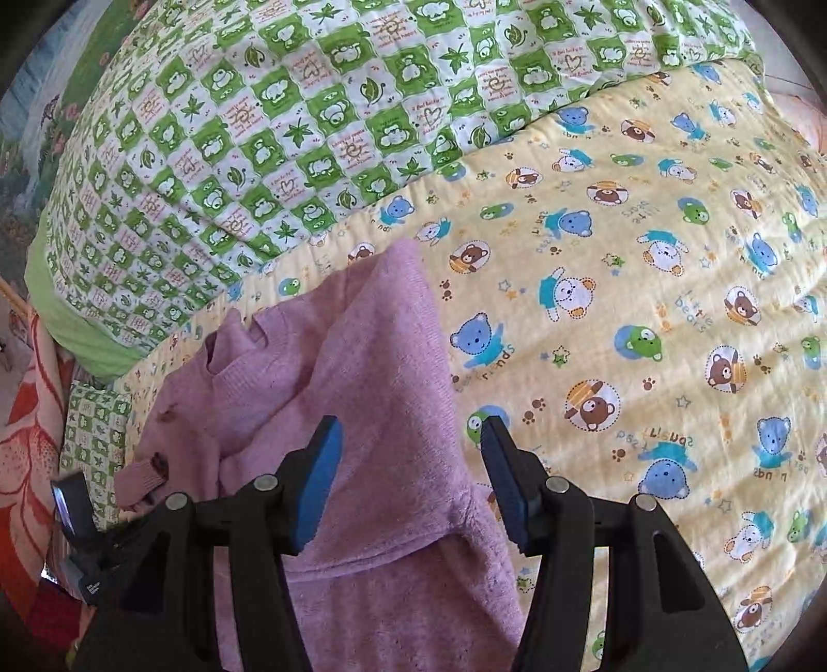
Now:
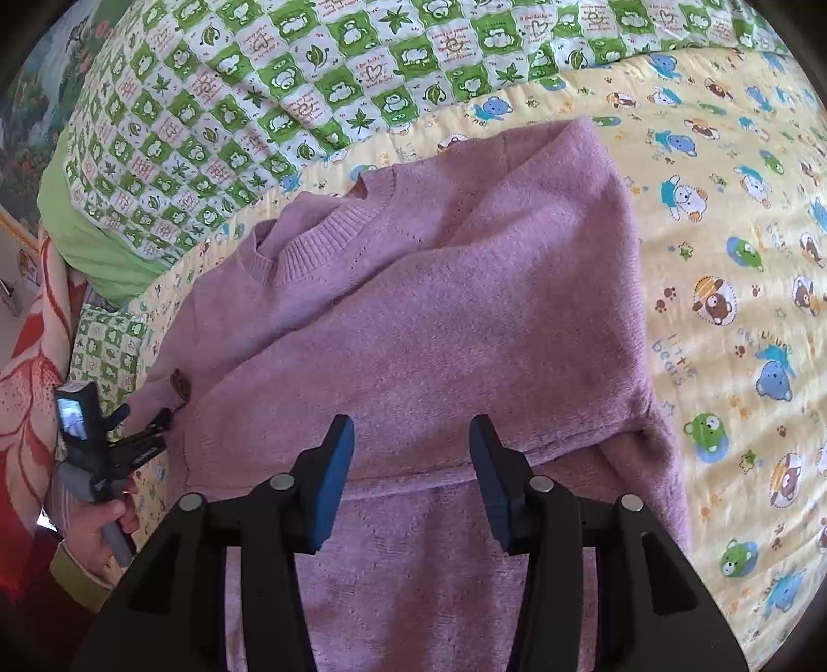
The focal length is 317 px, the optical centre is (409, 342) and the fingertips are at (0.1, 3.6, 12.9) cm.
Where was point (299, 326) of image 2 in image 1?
[241, 436]
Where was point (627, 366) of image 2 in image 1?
[440, 487]
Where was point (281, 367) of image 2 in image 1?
[232, 468]
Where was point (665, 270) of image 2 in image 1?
[534, 381]
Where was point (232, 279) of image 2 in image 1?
[192, 384]
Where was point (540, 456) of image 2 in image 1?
[386, 557]
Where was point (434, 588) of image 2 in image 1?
[342, 641]
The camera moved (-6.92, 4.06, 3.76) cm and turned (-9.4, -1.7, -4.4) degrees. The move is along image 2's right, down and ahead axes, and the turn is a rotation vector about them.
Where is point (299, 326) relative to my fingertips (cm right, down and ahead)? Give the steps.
Match in image 1: (241, 436)
Lens distortion: too large to triangulate
Depth ≈ 23.6 cm
Right of the camera ≈ -8.6 cm
Down from the camera ≈ -1.2 cm
From the fingertips = (right, down, depth) − fingertips = (-8.6, -1.2, 23.6) − (0.1, 3.6, 12.9) = (-8.7, -4.8, 10.7) cm
Between the fingers? no
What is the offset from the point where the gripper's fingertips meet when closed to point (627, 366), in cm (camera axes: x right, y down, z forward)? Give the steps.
Match in image 1: (440, 487)
Lens distortion: too large to triangulate
Depth ≈ 11.6 cm
Right of the camera ≈ 9.7 cm
Down from the camera ≈ 1.1 cm
From the fingertips = (right, down, depth) − fingertips = (9.7, 1.1, 11.6) − (0.1, 3.6, 12.9) = (9.6, -2.5, -1.3) cm
Between the fingers? no
